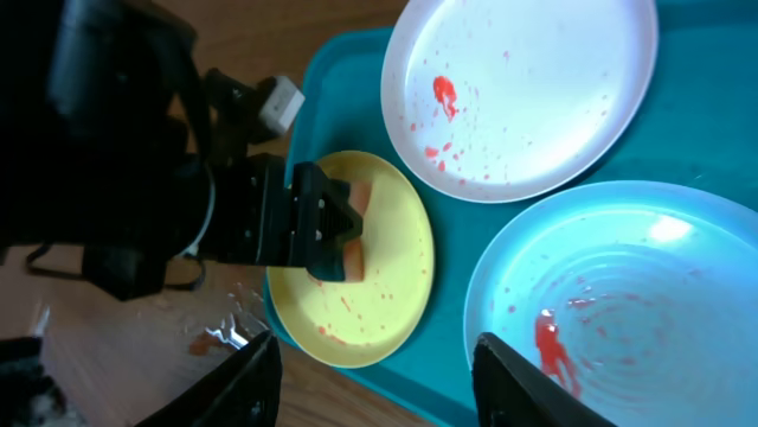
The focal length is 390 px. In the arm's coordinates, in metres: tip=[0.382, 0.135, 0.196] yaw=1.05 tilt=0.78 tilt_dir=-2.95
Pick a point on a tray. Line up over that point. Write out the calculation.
Tray: at (688, 142)
Spot straight below the gripper: (536, 296)
Offset right in the image ≈ 0.090 m
Offset up in the image ≈ 0.093 m
Image right, in the arm's axes = (cos(yaw), sin(yaw)) = (cos(1.05), sin(1.05)) = (0.498, 0.867)
Image up, in the arm's axes = (-sin(yaw), cos(yaw)) = (-0.867, 0.498)
Move = offset right · image right + offset up · image up = 0.090 · (0.498, 0.867) + 0.093 · (-0.867, 0.498) = (-0.036, 0.124) m
Target = tip + move = (0.382, 0.135) + (-0.036, 0.124) = (0.346, 0.259) m
Length of the move = √((-0.036)² + 0.124²) = 0.129 m
Lined up before the move (within 0.02 m)? 0.129 ≥ 0.02, so no
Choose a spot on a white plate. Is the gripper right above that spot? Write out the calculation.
White plate: at (546, 61)
Spot straight below the gripper: (536, 296)
Offset right in the image ≈ 0.016 m
Offset up in the image ≈ 0.164 m
Image right, in the arm's axes = (cos(yaw), sin(yaw)) = (cos(1.05), sin(1.05)) = (0.498, 0.867)
Image up, in the arm's axes = (-sin(yaw), cos(yaw)) = (-0.867, 0.498)
Move = offset right · image right + offset up · image up = 0.016 · (0.498, 0.867) + 0.164 · (-0.867, 0.498) = (-0.134, 0.096) m
Target = tip + move = (0.382, 0.135) + (-0.134, 0.096) = (0.248, 0.231) m
Length of the move = √((-0.134)² + 0.096²) = 0.165 m
Lined up (within 0.02 m)? 0.165 ≥ 0.02, so no
